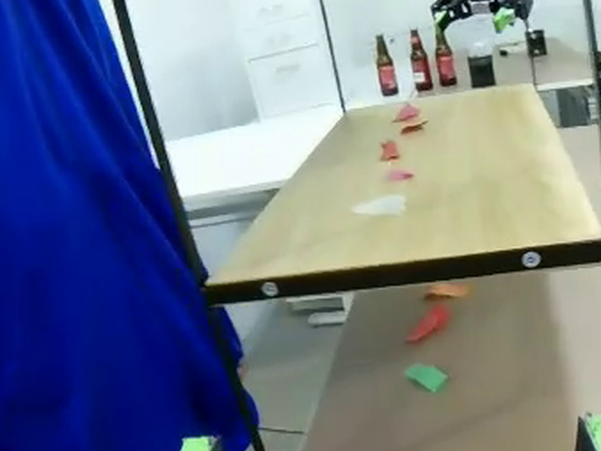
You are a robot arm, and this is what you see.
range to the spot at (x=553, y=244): 11 inches
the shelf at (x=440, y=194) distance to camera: 14 inches
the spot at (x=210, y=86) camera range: 109 inches
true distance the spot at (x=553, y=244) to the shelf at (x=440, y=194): 4 inches
